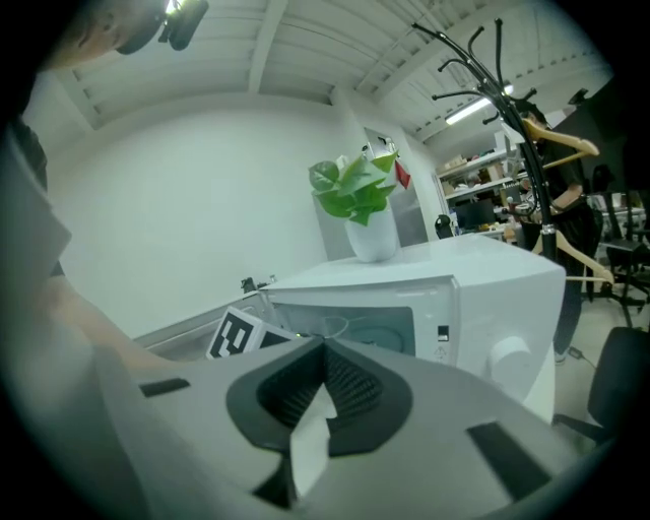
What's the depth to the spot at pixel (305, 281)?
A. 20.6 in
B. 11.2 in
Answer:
B
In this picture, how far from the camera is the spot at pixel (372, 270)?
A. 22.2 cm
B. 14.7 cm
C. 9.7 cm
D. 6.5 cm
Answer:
A
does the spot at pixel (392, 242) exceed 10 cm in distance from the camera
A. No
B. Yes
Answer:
B
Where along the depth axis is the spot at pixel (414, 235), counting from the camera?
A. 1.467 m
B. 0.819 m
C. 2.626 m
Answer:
B
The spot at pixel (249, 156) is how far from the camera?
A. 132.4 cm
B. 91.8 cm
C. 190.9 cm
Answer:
B
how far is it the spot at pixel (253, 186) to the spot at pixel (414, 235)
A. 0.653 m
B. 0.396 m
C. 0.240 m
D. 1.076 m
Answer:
D
